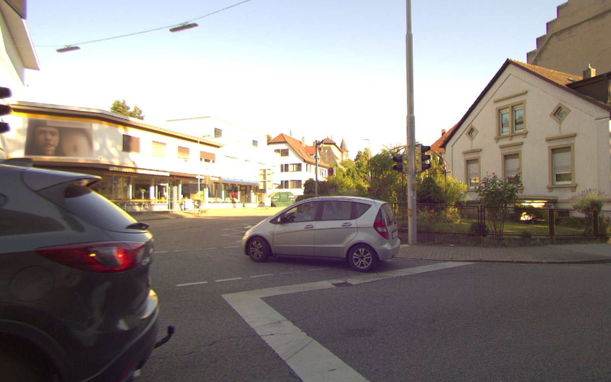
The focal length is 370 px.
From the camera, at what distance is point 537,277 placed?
7267 mm

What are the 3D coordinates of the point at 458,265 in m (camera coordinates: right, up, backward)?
(3.77, -1.75, -8.95)

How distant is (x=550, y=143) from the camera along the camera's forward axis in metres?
20.3

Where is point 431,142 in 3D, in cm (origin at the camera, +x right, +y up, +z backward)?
(2307, 849, -6697)

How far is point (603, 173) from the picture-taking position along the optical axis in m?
17.8

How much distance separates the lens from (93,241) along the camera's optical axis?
86.3 inches

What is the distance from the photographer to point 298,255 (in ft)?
27.8

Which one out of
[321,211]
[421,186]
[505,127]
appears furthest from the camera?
[505,127]

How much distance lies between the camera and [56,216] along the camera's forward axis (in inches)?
84.4

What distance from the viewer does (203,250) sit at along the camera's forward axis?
1083 centimetres

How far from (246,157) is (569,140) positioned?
117ft

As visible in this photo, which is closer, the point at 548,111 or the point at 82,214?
the point at 82,214

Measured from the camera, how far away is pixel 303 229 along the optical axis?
8.40m

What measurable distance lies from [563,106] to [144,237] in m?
23.4

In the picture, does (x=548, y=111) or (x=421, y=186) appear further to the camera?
(x=548, y=111)

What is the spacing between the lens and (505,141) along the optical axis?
22935 mm

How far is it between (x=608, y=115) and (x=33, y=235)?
23.3 meters

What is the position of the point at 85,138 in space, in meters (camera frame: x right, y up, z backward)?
(-15.70, 3.58, -27.60)

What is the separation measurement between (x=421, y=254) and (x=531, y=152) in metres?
15.5

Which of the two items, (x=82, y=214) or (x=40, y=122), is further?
(x=40, y=122)

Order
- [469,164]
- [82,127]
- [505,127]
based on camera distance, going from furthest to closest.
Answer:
[82,127], [469,164], [505,127]

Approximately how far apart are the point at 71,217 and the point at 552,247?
13.0 m

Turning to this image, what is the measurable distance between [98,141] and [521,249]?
28.1 metres
